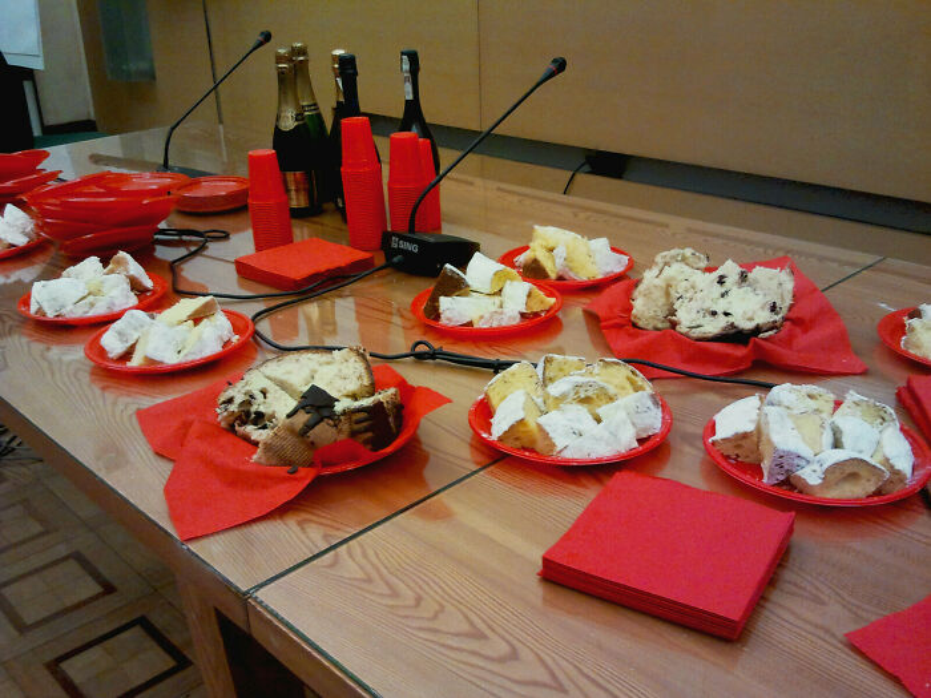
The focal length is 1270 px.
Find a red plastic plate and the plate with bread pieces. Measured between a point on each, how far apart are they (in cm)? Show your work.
Red plastic plate: at (756, 473), depth ≈ 121.2 cm
Plate with bread pieces: at (572, 412), depth ≈ 126.4 cm
Offset across the image ≈ 18.0 cm
Depth offset = 126.4 − 121.2 = 5.2 cm
Straight-line distance = √(offset across the image² + depth offset²) = √(18.0² + 5.2²) = 18.7 cm
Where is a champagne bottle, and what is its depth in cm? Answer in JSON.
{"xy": [314, 125], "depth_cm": 213.6}
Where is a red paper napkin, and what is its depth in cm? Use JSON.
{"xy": [229, 462], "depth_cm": 124.0}
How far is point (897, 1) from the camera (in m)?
2.307
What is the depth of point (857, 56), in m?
2.411
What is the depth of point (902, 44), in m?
2.332
